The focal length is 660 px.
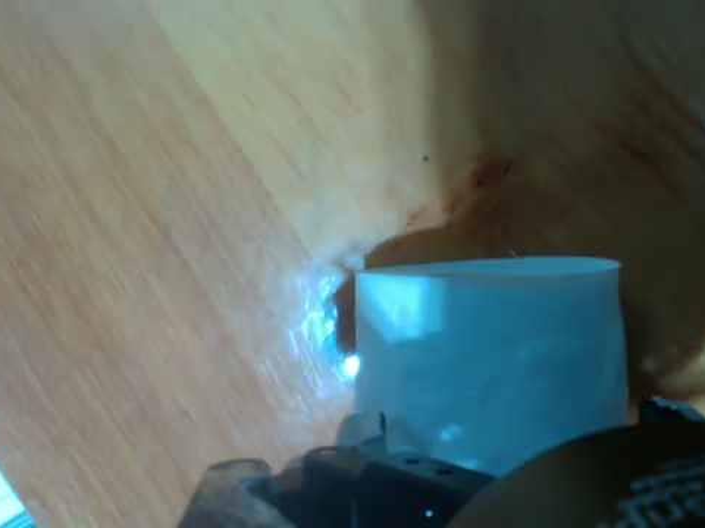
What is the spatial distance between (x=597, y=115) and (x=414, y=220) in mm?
86

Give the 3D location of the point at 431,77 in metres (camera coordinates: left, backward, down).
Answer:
(-0.032, -0.273, -0.077)

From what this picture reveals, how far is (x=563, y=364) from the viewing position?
186 millimetres

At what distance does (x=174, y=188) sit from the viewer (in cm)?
28.4

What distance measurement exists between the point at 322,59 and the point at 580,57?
10.6cm

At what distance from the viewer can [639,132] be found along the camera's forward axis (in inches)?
10.54

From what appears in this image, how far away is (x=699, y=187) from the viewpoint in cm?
26.7

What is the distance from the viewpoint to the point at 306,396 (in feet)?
0.94

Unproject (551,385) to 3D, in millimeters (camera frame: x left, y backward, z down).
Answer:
(-56, -185, 34)

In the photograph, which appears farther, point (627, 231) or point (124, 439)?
point (124, 439)

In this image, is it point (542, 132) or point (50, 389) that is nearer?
point (542, 132)

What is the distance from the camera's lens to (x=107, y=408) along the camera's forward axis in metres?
0.29

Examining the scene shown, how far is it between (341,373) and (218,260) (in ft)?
0.23

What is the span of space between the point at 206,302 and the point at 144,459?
0.240ft

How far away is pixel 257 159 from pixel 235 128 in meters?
0.02

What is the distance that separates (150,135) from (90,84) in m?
0.03

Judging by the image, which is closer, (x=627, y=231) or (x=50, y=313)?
(x=627, y=231)

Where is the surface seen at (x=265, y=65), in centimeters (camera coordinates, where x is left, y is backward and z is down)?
(3.6, -27.8, -8.2)

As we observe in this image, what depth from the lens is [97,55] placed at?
283 mm

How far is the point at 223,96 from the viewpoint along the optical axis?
28.0 cm

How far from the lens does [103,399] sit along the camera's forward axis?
11.49 inches
